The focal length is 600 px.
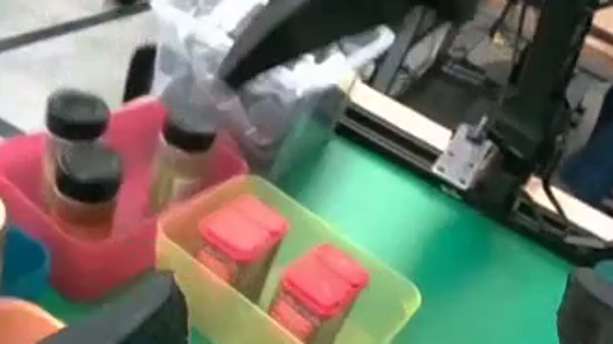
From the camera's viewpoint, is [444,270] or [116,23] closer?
[444,270]

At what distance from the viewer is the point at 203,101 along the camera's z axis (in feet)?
1.947

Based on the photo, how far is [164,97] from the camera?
0.622m

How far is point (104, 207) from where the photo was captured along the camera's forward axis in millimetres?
421

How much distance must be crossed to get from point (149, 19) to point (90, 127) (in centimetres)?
257.1

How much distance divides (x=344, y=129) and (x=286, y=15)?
1.864 feet

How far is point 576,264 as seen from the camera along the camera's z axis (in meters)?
0.716

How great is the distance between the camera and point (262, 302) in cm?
50.9

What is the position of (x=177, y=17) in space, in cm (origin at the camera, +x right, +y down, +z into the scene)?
(-11.8, -14.0, 55.7)

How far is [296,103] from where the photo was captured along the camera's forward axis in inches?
21.67

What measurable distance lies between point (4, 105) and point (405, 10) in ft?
6.606

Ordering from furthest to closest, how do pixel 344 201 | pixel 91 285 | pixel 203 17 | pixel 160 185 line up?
pixel 344 201
pixel 203 17
pixel 160 185
pixel 91 285

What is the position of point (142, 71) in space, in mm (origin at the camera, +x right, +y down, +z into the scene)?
(-195, -118, 720)

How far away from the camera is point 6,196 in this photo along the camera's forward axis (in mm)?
433

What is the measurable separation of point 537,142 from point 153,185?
0.426 metres

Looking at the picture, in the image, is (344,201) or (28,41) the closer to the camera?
(344,201)

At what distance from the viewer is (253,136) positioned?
58.1cm

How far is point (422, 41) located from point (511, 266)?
229.0 cm

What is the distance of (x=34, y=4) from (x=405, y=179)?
2365 millimetres

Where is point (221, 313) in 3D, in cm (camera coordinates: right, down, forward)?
(-6.1, 10.2, 43.1)

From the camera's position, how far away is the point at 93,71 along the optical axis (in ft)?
7.633

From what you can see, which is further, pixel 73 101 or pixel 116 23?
pixel 116 23

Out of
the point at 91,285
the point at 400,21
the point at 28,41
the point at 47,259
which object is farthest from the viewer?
the point at 28,41
